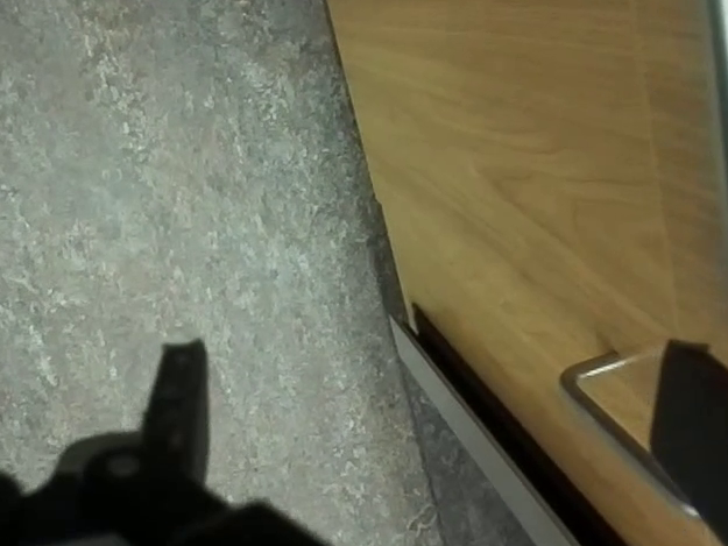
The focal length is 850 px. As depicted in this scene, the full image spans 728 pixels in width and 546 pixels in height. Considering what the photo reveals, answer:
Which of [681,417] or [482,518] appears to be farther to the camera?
[482,518]

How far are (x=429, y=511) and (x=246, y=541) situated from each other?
101.4 centimetres

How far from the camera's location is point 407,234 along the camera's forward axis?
728 mm

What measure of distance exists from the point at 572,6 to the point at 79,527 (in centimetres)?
27.7

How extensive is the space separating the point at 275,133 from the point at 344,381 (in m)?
0.297

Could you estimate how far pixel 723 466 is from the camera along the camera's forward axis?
0.476 ft

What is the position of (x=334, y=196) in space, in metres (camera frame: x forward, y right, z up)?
(0.910, -0.032, 0.082)

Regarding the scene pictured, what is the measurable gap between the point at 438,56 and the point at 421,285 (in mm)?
286

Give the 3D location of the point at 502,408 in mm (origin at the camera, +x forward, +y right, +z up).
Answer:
(603, 94, -93)

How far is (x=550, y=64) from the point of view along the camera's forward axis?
359 mm

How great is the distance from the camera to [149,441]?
12.1 centimetres

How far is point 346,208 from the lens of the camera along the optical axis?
0.918 metres

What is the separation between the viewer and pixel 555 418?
51.1cm

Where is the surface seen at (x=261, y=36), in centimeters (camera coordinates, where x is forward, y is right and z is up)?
(83.9, -10.2, 23.4)

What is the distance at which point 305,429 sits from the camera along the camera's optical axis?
98.9 cm

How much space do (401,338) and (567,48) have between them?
0.449m

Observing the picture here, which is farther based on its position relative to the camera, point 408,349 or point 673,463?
point 408,349

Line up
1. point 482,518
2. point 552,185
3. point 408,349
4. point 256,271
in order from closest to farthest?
point 552,185 < point 408,349 < point 256,271 < point 482,518

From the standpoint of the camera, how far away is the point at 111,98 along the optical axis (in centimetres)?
82.0

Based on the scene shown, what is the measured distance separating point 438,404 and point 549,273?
272mm

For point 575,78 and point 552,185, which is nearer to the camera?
point 575,78

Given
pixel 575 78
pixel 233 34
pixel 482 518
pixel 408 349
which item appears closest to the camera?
pixel 575 78

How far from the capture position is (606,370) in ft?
1.295
